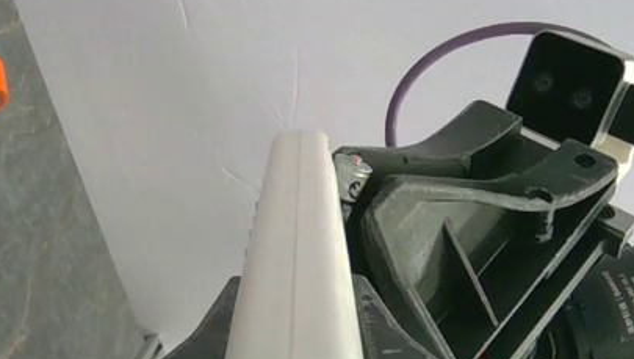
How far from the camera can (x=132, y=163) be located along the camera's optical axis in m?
0.79

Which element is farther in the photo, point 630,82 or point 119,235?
point 119,235

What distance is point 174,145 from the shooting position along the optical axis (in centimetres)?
78.9

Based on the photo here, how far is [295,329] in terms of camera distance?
87mm

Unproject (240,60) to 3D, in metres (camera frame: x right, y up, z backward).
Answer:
(-0.088, 0.135, -0.775)

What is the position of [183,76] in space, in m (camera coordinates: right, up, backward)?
(-0.152, 0.117, -0.776)

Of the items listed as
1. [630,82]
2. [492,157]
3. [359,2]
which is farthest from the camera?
[359,2]

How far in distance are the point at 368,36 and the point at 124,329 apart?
0.43 metres

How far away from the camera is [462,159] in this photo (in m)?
0.23

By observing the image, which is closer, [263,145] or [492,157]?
[492,157]

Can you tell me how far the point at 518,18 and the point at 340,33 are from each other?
201 mm

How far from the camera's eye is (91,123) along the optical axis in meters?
0.78

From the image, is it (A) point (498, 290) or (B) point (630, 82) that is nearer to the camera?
(A) point (498, 290)

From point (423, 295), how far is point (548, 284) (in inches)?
2.54

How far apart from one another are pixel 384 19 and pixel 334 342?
716mm

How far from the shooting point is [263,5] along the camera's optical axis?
30.10 inches

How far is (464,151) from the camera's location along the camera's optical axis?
0.24 meters

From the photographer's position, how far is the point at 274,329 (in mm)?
87

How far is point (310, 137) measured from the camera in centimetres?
17.7

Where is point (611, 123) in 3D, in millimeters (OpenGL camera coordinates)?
(120, 23, -278)

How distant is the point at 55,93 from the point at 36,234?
0.22 metres

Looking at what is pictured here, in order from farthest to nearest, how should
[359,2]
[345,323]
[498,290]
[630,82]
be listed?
[359,2] → [630,82] → [498,290] → [345,323]

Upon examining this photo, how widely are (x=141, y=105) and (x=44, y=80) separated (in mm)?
112
